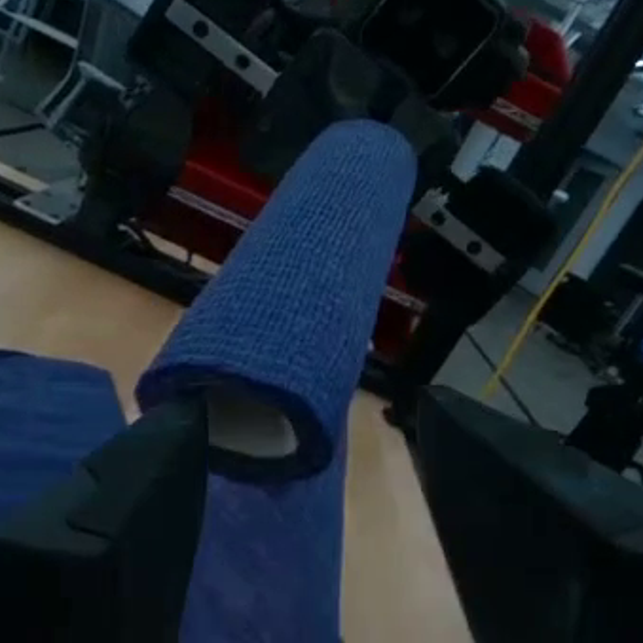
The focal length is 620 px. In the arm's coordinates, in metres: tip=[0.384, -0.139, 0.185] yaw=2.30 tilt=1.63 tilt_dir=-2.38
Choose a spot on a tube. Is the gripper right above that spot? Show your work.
Tube: pixel (302, 285)
Spot straight below the gripper: (315, 414)
Error right in the picture ~ -0.009 m
Error up in the picture ~ 0.024 m
Picture right, in the arm's axes = (cos(yaw), sin(yaw)) = (cos(2.30), sin(2.30)) = (-0.666, 0.746)
Picture up, in the arm's axes = (-sin(yaw), cos(yaw)) = (-0.746, -0.666)
Move = error right * picture right + error up * picture up = -0.009 * (-0.666, 0.746) + 0.024 * (-0.746, -0.666) = (-0.012, -0.023) m
Target = tip + move = (0.384, -0.139) + (-0.012, -0.023) = (0.372, -0.162) m
Distance to move = sqrt((-0.012)**2 + (-0.023)**2) = 0.026 m
Lined up (within 0.02 m)? 0.026 >= 0.02, so no
